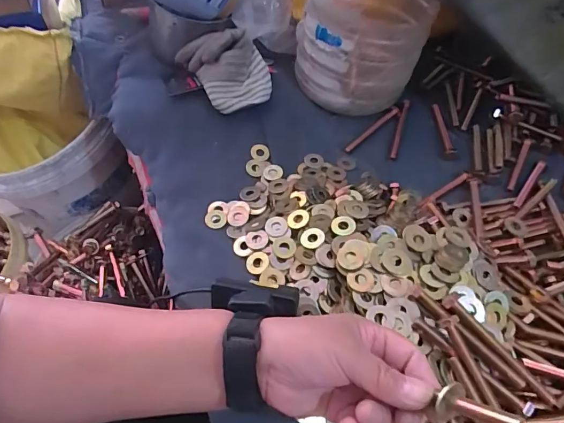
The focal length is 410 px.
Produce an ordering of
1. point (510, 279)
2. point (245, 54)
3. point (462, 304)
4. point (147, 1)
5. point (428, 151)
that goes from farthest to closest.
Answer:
point (147, 1) > point (428, 151) > point (245, 54) > point (510, 279) > point (462, 304)

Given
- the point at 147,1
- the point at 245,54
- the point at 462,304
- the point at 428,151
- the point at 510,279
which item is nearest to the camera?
the point at 462,304

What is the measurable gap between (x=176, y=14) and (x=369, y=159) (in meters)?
0.32

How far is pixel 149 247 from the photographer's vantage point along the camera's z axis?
25.06 inches

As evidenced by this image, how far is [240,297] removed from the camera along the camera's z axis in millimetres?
324

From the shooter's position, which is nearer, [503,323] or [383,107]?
[503,323]

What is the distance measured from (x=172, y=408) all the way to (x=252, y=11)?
0.49 metres

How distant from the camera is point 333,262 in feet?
1.33

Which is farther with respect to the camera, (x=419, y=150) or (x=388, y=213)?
(x=419, y=150)

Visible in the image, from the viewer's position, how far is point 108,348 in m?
0.30

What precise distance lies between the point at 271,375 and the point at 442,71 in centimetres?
57.7

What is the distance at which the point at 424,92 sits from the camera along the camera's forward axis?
64.2 centimetres

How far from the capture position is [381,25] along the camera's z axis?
1.626ft

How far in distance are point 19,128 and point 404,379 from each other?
767mm

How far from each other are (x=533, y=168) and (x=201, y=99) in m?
0.43

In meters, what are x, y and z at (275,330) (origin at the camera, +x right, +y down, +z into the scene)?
(-0.006, 0.082, 0.293)

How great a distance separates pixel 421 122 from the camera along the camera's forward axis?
59.8 centimetres

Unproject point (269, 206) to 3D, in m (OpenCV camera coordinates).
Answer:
(-0.015, -0.006, 0.472)

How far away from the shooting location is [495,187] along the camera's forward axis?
52.8cm

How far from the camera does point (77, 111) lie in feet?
2.51

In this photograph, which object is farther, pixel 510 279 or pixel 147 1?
pixel 147 1

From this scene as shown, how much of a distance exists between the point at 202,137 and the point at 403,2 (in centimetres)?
35.1

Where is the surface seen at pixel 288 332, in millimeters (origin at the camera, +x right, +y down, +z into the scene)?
(4, 83, 291)
